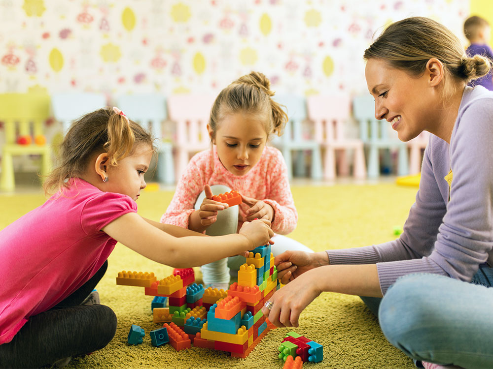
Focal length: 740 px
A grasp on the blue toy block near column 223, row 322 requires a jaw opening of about 0.06 metres.
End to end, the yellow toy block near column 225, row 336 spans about 0.08 metres.
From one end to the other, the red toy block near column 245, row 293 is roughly 0.06 metres.
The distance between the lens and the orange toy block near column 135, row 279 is 1.43 metres.
